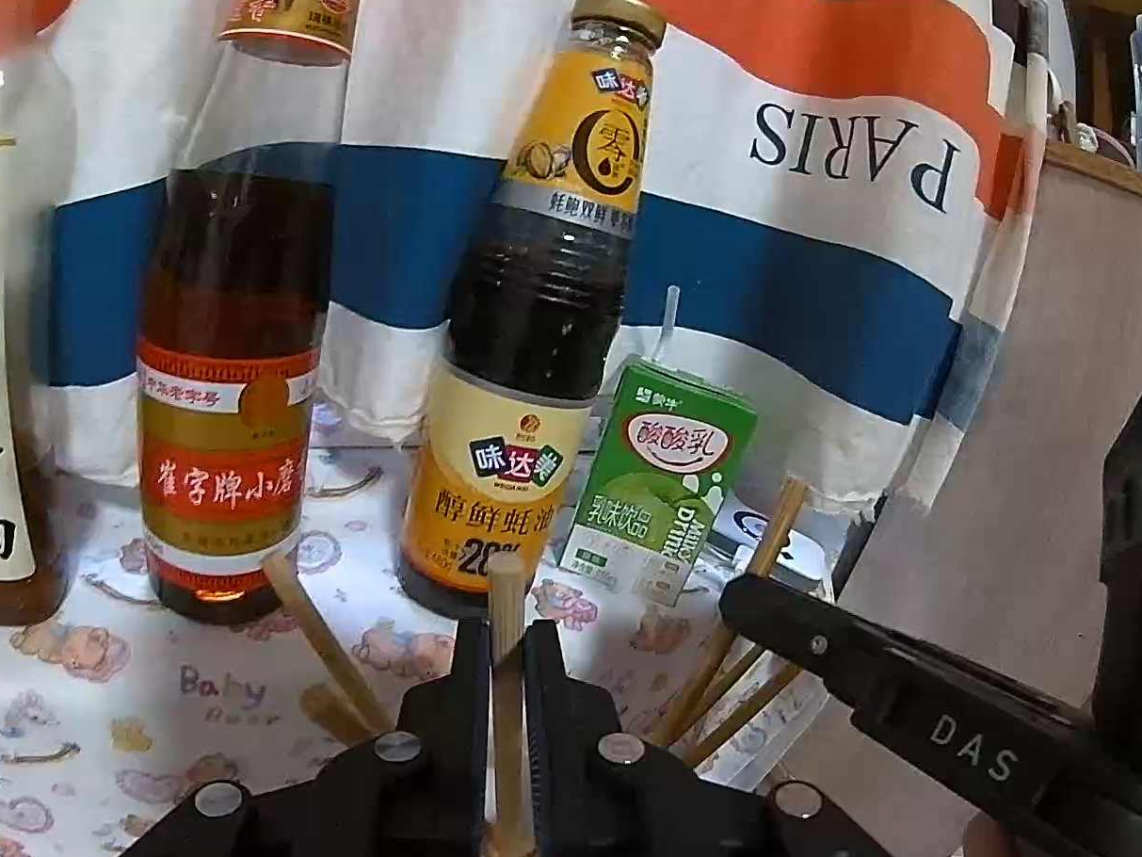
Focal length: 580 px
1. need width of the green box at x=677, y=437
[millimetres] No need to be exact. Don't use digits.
Sixty-three millimetres.
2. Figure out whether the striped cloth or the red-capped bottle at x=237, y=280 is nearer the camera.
The red-capped bottle.
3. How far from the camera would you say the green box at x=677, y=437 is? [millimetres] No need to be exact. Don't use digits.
Two hundred forty-nine millimetres.
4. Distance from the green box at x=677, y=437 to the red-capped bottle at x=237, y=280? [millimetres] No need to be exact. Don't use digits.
One hundred ninety millimetres.
